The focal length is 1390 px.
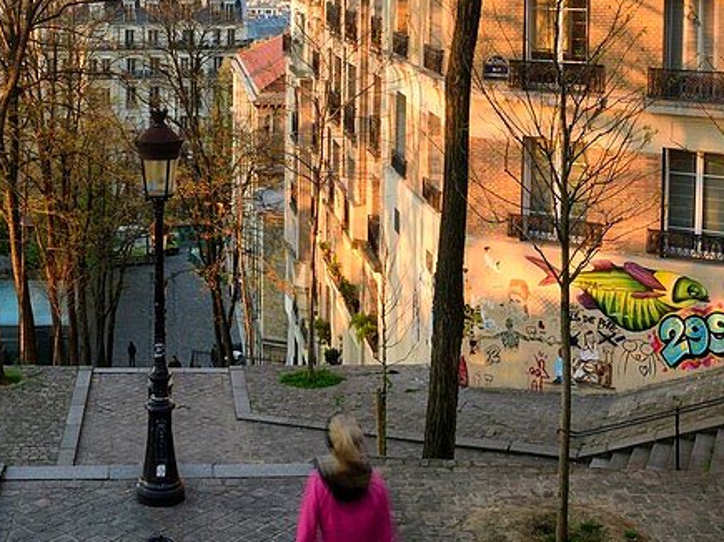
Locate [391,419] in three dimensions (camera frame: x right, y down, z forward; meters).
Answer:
(0.45, 2.34, 22.30)

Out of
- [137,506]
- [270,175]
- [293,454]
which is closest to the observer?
[137,506]

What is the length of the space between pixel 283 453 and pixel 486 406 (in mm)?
5510

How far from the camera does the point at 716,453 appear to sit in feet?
62.6

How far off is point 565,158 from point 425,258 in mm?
16322

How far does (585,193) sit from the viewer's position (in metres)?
23.2

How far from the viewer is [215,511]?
12.4 m

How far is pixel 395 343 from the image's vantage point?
31.8 m

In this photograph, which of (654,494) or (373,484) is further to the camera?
(654,494)

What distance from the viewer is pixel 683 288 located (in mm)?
24917

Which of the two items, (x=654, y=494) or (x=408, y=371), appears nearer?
(x=654, y=494)

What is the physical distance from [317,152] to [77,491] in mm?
31885

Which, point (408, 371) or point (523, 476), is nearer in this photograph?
point (523, 476)

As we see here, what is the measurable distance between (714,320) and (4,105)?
1295 centimetres

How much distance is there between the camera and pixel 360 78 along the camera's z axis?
3661 centimetres

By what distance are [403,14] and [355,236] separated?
7.72m

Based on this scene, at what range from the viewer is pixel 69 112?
3733 centimetres

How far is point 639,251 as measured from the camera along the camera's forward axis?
2518 centimetres

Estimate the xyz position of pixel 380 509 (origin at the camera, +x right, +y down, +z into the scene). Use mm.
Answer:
(85, 1202, 7140)

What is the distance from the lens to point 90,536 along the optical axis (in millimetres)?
11645

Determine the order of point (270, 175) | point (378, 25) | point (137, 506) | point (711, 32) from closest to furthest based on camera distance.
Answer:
point (137, 506), point (711, 32), point (378, 25), point (270, 175)

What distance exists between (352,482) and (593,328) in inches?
746

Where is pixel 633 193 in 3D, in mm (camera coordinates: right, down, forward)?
(4703, -1368, 25080)
